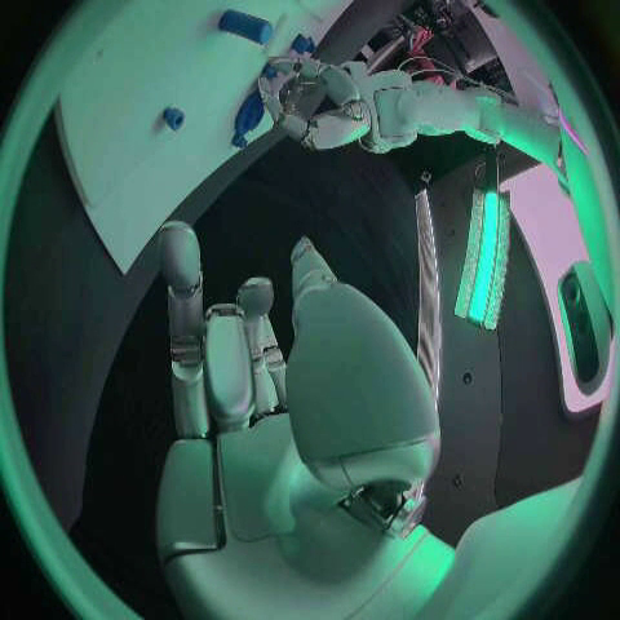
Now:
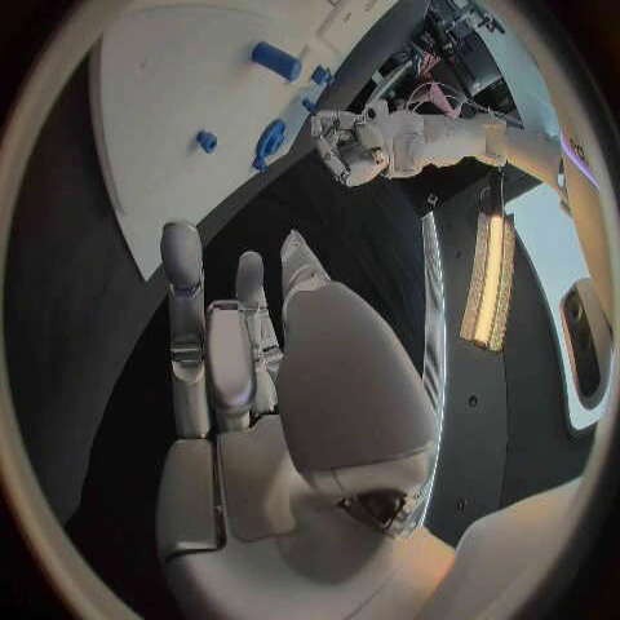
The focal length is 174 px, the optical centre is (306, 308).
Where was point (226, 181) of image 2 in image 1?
[203, 161]
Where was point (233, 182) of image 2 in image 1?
[210, 162]
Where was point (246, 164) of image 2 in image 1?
[223, 142]
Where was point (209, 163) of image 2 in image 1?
[180, 142]
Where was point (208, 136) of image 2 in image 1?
[174, 112]
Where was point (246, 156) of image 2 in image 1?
[222, 133]
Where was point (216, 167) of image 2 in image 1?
[189, 146]
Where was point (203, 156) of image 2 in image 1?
[171, 135]
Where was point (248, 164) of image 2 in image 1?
[227, 142]
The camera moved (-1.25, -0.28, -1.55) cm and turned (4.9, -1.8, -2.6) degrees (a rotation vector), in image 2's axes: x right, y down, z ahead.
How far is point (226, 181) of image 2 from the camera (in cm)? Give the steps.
Same point in image 1: (203, 161)
Lens distortion: too large to triangulate
Estimated depth ≈ 22.7 cm
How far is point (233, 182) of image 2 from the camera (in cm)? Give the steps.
Same point in image 1: (210, 162)
Lens distortion: too large to triangulate
Estimated depth ≈ 25.0 cm
